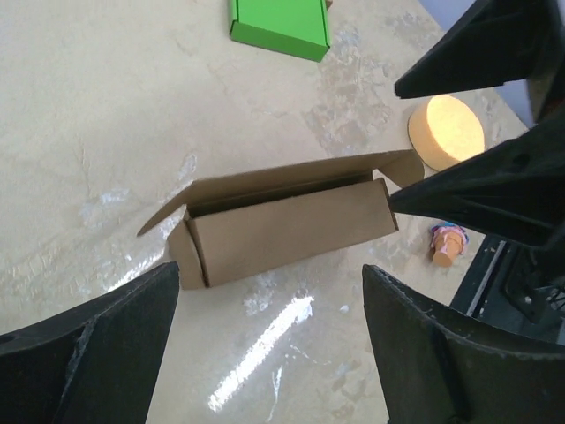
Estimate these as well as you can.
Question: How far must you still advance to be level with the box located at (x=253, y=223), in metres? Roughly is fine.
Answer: 0.08m or so.

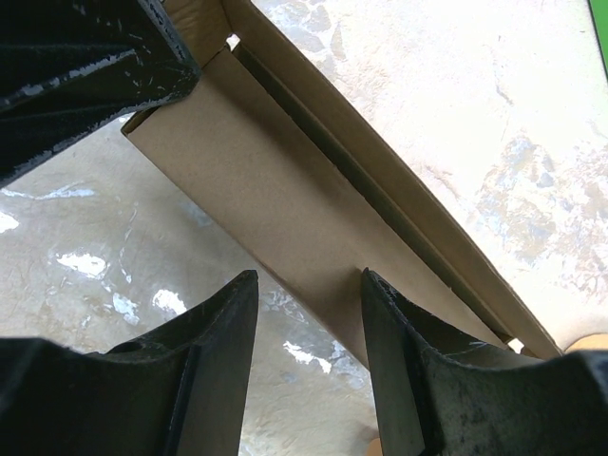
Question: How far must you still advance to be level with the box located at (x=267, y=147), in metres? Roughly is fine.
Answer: 0.03m or so.

